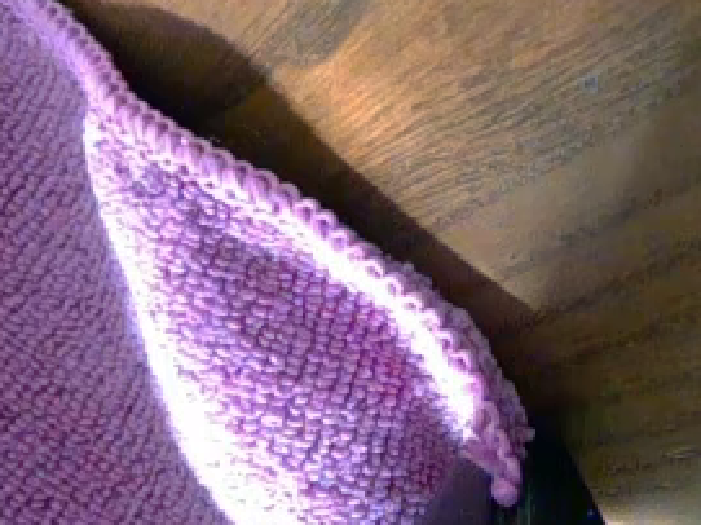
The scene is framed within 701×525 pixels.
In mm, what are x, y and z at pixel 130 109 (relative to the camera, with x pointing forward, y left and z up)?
(111, 27, 19)

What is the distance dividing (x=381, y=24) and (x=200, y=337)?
1.94 inches

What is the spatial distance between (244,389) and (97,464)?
32 millimetres

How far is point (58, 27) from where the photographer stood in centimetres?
12.0

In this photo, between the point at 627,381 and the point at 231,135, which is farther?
the point at 231,135

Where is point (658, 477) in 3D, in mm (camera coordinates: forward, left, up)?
(84, -32, -22)

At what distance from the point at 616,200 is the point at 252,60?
1.89 inches

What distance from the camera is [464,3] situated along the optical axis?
0.069 metres

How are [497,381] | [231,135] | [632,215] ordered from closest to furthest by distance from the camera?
[632,215] → [497,381] → [231,135]

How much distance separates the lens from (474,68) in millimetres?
72

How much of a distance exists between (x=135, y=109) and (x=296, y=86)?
0.026 metres

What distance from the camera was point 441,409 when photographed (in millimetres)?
94

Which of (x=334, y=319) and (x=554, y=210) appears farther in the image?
(x=334, y=319)

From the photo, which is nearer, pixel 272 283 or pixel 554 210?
pixel 554 210

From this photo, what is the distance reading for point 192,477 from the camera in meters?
0.124

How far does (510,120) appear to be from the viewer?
72mm

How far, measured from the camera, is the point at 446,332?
89 millimetres

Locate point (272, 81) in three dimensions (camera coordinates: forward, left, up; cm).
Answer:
(9.7, 0.8, 2.1)

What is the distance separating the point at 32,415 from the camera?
128 millimetres

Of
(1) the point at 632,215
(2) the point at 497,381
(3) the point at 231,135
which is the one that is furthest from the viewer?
(3) the point at 231,135

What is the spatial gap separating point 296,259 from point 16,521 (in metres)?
0.056

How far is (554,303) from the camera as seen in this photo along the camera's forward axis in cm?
8.2

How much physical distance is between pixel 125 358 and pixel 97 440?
0.039 feet
